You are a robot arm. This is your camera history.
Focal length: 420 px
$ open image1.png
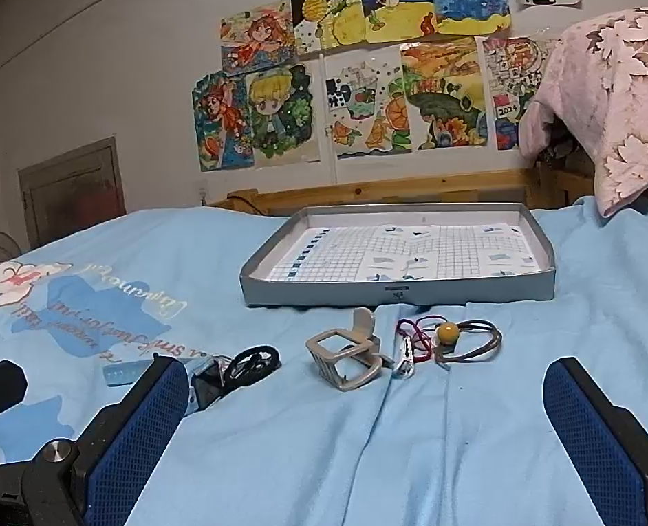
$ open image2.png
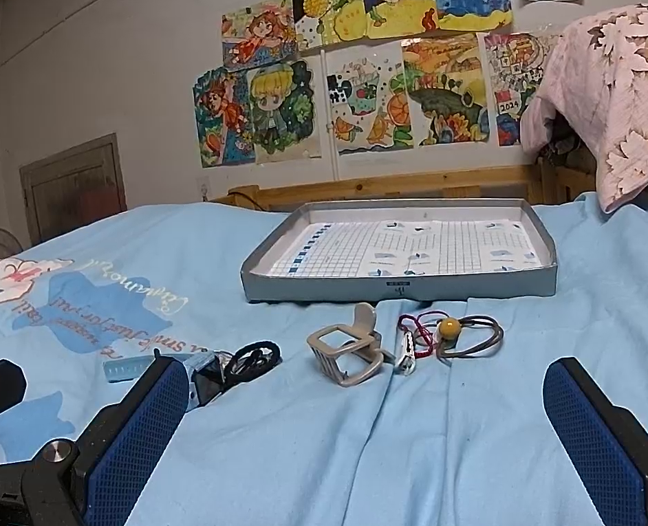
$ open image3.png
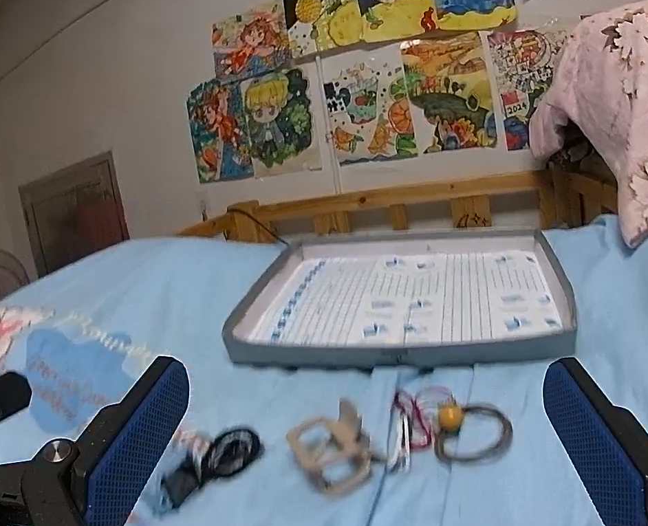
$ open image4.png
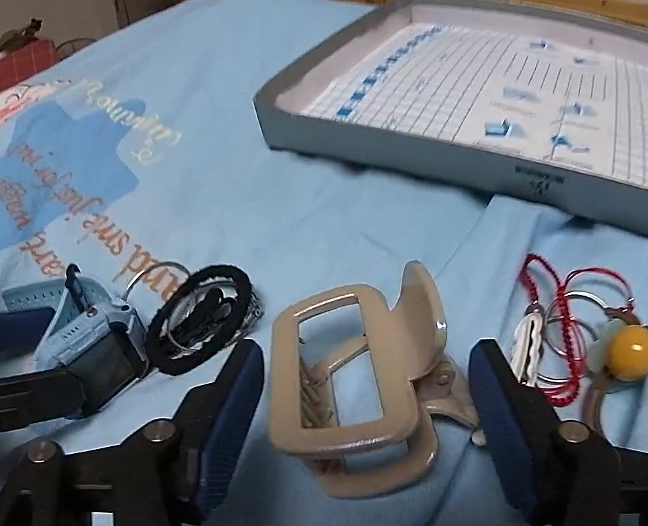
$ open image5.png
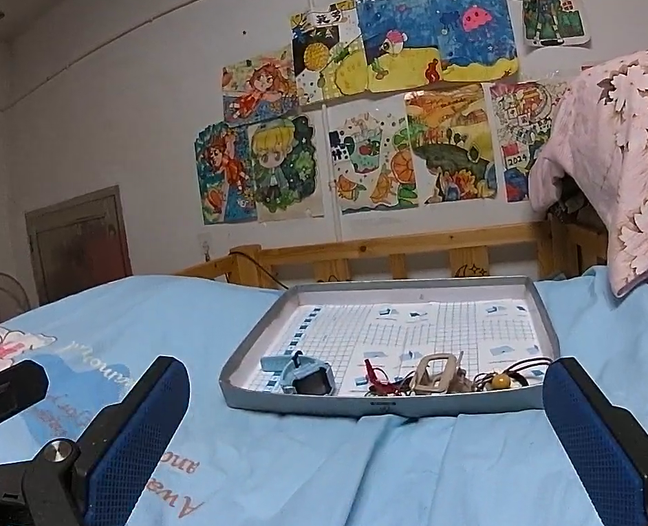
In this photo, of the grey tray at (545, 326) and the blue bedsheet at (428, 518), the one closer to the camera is the blue bedsheet.
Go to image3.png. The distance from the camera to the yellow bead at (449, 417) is 0.275 m.
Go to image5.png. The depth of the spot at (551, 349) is 0.393 m.
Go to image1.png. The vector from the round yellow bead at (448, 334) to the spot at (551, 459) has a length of 0.165 m.
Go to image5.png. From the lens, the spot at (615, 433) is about 0.067 m away.
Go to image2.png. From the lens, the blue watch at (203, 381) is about 0.325 m away.
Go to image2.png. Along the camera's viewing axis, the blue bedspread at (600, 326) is 0.262 m out.
